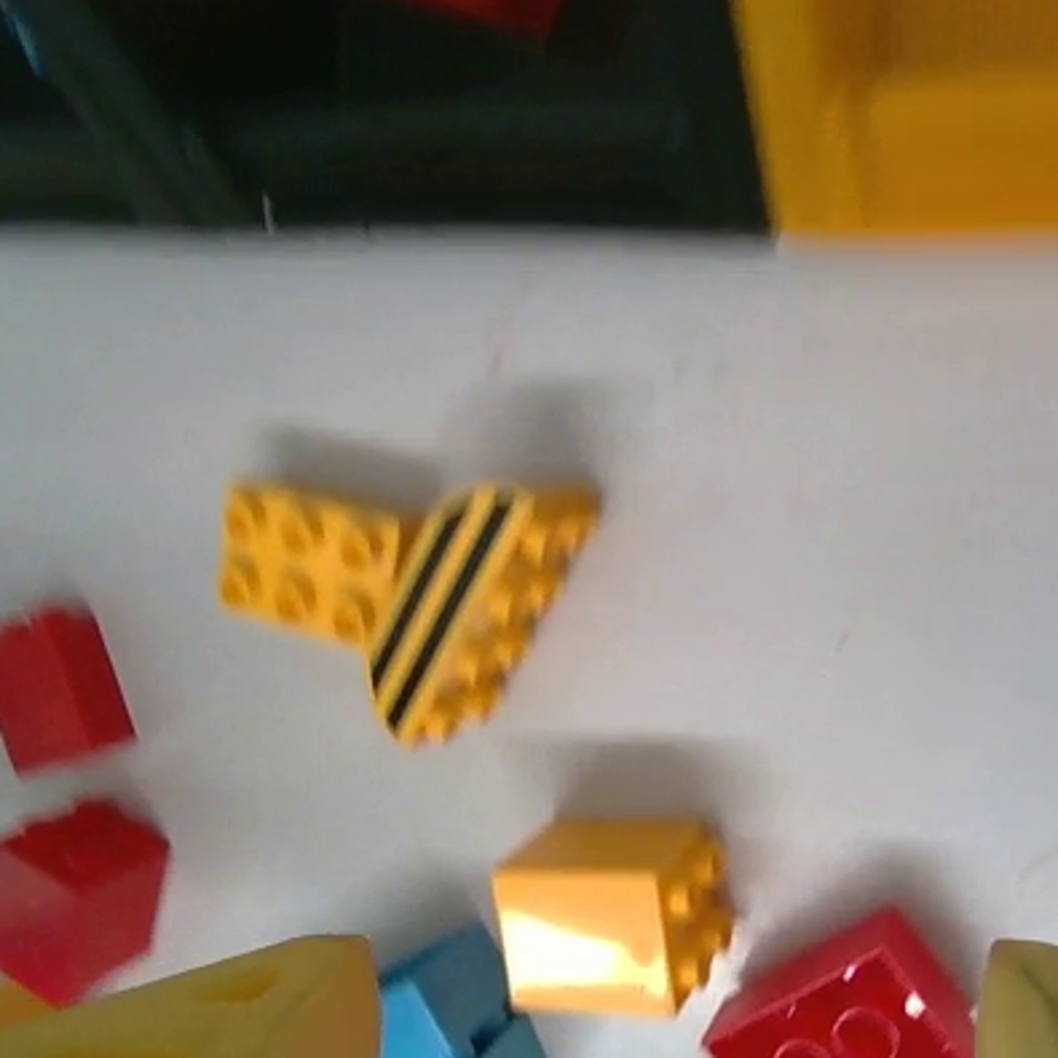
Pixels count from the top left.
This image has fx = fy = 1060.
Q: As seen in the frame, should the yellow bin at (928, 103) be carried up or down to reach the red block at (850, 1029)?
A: down
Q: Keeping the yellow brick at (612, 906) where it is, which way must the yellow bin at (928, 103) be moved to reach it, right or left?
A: left
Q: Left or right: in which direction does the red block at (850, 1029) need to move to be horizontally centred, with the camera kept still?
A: left
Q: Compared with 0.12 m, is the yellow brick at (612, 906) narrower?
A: yep
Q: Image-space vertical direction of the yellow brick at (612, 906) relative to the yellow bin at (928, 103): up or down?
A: down
